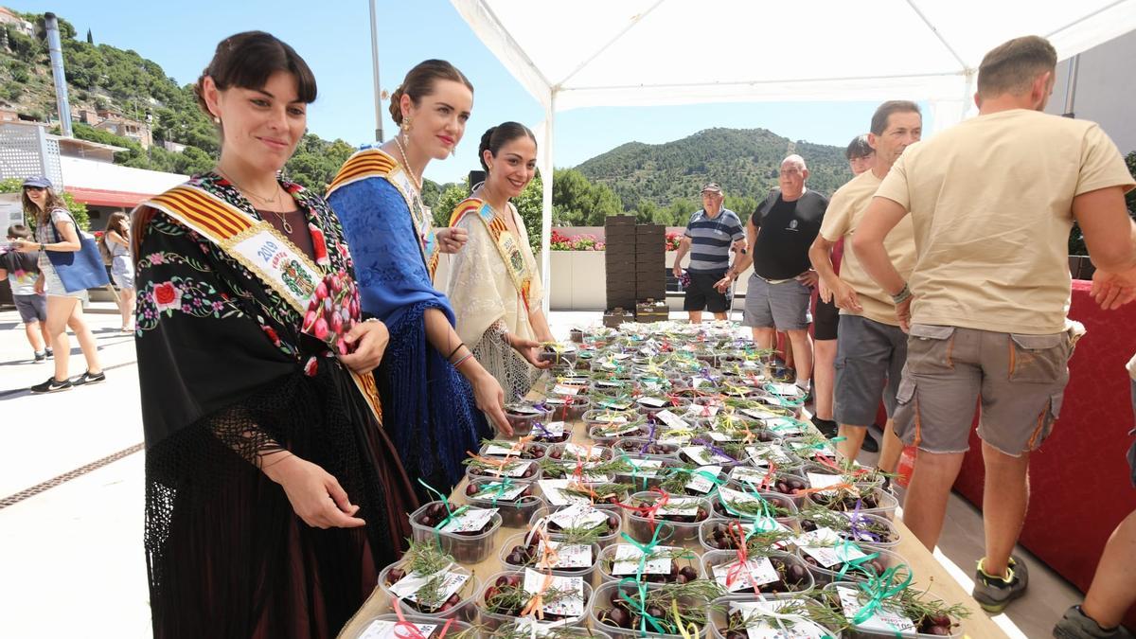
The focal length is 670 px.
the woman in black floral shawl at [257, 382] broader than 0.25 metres Yes.
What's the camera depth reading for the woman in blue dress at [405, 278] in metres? ~1.474 metres.
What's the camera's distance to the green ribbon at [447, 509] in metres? ~1.141 metres.
